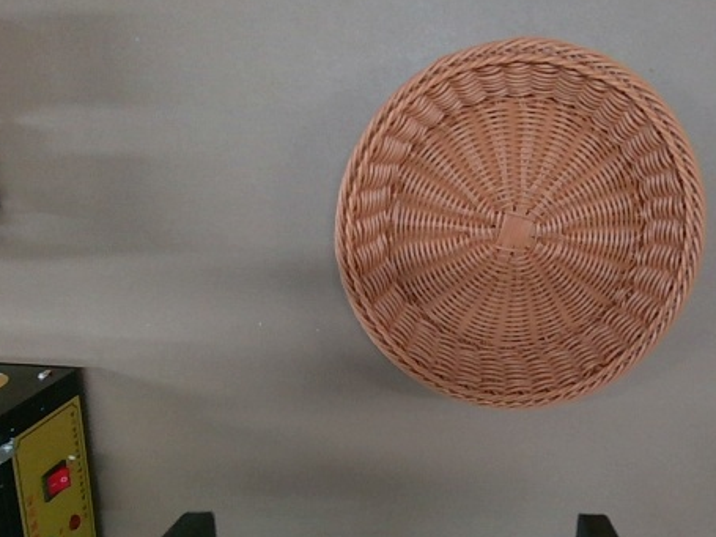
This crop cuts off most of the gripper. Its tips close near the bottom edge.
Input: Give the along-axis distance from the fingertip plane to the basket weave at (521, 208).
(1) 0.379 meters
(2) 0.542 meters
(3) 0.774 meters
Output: 1
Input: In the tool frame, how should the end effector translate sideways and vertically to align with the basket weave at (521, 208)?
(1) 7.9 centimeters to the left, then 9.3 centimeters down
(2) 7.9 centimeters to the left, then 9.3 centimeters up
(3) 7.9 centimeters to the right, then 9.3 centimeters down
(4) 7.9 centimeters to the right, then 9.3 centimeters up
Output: 4
